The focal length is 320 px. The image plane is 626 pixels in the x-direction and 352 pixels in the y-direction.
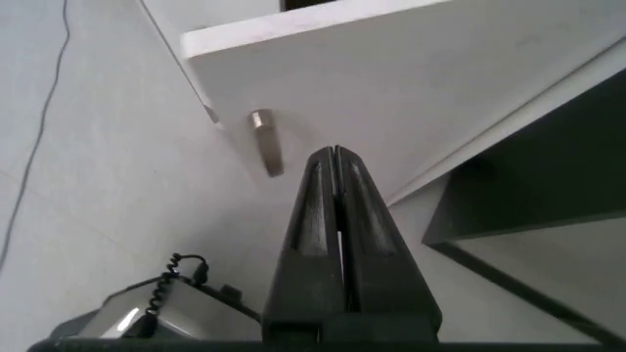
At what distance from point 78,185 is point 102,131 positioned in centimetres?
19.0

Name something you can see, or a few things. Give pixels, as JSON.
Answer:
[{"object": "door panel", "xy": [411, 88]}, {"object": "handle", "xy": [266, 147]}]

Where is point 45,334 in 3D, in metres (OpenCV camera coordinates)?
(-0.730, 0.441, 0.872)

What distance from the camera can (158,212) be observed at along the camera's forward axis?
0.98 metres

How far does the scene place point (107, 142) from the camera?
104.8 centimetres

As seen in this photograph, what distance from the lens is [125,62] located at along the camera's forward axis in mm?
1145

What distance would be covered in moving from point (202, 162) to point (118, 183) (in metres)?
0.27

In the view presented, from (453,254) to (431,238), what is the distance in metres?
0.12

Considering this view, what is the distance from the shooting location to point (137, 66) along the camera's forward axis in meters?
1.14

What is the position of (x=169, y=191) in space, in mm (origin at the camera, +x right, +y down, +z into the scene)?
(-441, 51, 996)

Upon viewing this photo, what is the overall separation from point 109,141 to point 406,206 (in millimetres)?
985

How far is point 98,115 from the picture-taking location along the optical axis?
1.08 meters

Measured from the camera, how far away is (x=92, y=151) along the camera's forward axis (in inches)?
41.00

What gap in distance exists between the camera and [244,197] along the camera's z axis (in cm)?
98.6

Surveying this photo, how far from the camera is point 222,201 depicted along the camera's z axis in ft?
3.22
